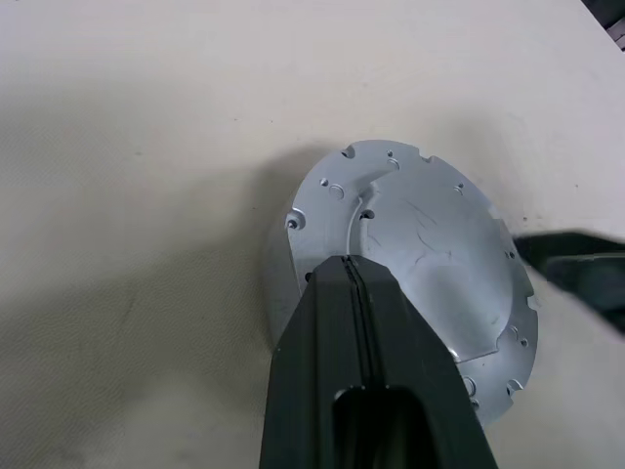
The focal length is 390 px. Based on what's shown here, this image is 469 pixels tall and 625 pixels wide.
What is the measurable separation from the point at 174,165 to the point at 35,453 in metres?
0.090

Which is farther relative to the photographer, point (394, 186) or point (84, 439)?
point (394, 186)

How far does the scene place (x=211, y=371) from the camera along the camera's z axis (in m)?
0.112

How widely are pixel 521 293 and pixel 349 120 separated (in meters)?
0.101

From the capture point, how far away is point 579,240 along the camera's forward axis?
152 mm

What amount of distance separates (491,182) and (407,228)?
10.3 centimetres

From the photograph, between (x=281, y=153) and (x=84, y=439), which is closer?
(x=84, y=439)

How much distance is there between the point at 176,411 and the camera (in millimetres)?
104

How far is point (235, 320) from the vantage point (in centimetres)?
12.0

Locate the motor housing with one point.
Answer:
[278, 293]

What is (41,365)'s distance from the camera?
0.319 feet

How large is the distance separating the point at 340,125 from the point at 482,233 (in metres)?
0.078

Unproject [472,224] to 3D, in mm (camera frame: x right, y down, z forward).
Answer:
(55, -3, 130)

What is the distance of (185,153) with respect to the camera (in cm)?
13.6

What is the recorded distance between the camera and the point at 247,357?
11.7 centimetres

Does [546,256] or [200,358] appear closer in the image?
[200,358]

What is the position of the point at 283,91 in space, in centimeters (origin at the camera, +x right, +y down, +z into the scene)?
(-1.2, -6.2, 16.6)

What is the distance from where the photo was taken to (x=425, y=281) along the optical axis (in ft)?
0.372
